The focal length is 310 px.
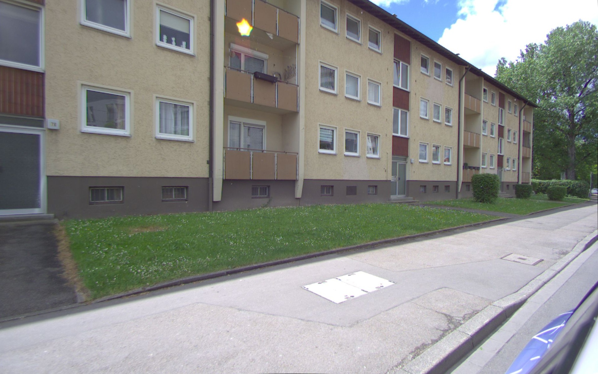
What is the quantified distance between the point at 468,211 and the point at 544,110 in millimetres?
36256

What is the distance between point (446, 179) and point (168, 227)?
2016 cm

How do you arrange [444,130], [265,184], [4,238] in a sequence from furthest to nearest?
[444,130], [265,184], [4,238]

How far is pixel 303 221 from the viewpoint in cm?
807

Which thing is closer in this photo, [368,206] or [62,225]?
[62,225]

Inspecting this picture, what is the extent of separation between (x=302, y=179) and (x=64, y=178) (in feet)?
26.6

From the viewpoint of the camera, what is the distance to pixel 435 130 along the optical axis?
2080 centimetres

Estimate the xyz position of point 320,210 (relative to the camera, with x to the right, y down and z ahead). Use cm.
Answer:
(86, 90, 1068)

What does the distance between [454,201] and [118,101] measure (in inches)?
689

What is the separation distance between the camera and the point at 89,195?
8.48 m

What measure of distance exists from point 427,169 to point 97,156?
18235mm

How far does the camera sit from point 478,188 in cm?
1934

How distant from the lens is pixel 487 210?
47.6ft

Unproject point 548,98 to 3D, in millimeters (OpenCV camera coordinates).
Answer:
(30451, -9729, 37069)

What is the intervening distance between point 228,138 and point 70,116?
522 cm

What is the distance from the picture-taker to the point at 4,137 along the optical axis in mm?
7483

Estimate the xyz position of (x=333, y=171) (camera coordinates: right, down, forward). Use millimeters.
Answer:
(1829, -528, 14600)

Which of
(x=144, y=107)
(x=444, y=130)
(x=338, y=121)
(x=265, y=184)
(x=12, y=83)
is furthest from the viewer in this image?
(x=444, y=130)

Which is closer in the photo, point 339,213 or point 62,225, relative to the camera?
point 62,225

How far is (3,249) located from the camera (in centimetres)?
499

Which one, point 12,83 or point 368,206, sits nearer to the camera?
point 12,83

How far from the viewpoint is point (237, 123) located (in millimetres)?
12709

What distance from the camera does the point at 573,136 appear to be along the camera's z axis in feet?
129
